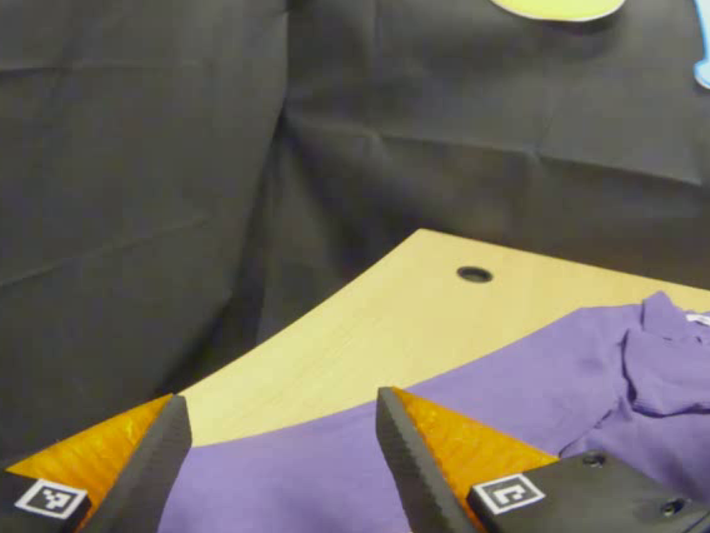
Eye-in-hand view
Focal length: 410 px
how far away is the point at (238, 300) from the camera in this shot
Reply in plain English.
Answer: The distance from the camera to the point at (238, 300) is 106.9 cm.
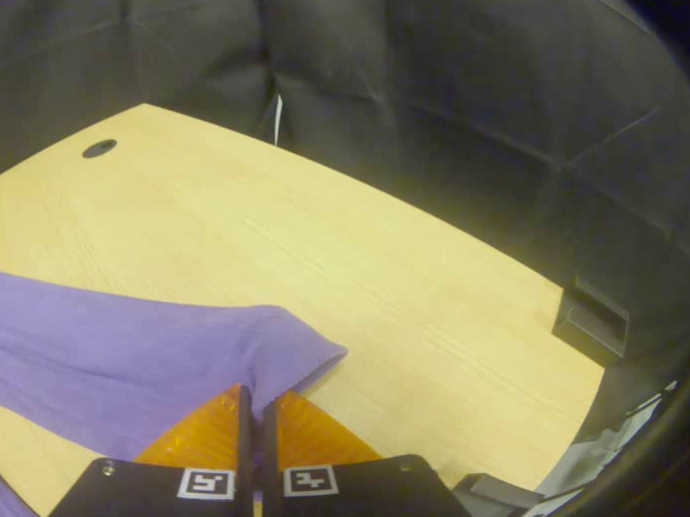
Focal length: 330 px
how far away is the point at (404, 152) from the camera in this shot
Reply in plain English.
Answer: The distance from the camera to the point at (404, 152) is 52.9 cm.
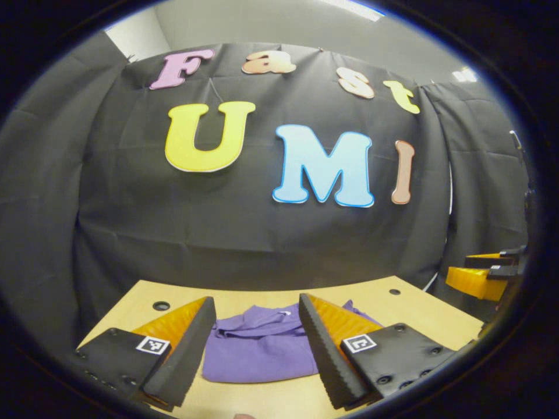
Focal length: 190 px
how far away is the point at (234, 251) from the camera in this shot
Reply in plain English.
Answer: The distance from the camera to the point at (234, 251) is 65.0 cm.
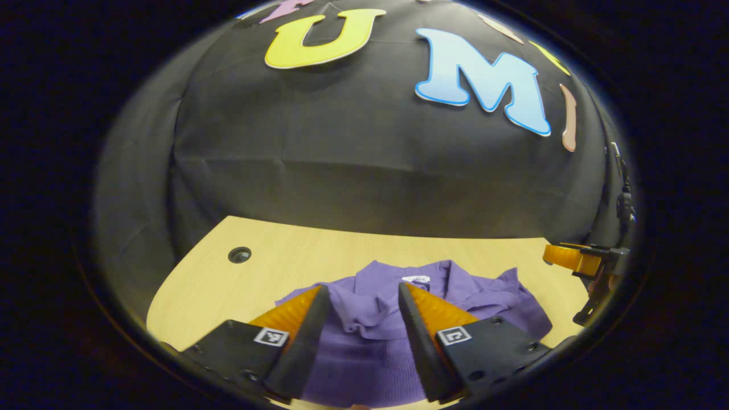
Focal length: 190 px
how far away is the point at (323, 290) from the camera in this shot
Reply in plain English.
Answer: The distance from the camera to the point at (323, 290) is 13.9 cm.
